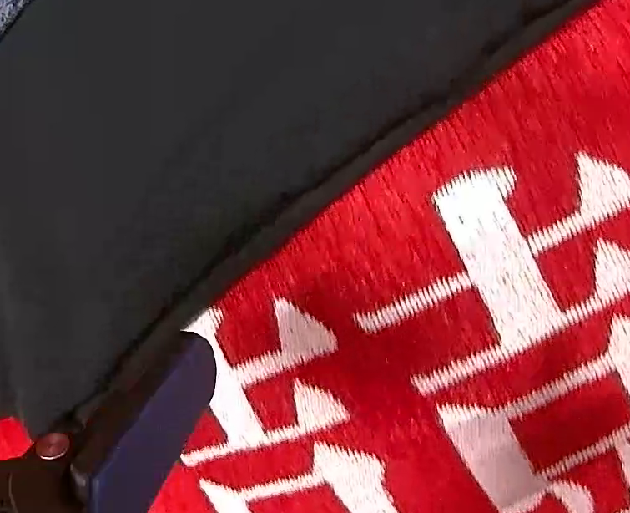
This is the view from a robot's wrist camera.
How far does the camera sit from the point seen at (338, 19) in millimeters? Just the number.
143
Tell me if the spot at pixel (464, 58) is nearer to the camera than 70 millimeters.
No
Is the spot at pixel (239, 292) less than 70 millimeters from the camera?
No
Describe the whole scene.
A red fabric with white, character-like woven shapes fills the right and lower part of the view. A large dark grey or black object with a seam-like edge covers the upper left. At the lower left is a dark blue and black part with a round, reddish fastener, likely part of the gripper.
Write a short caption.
A dark, smooth object covers part of a red cloth with a white woven pattern.
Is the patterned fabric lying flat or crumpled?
The part of the fabric in view is lying mostly flat.
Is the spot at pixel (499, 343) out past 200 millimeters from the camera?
No
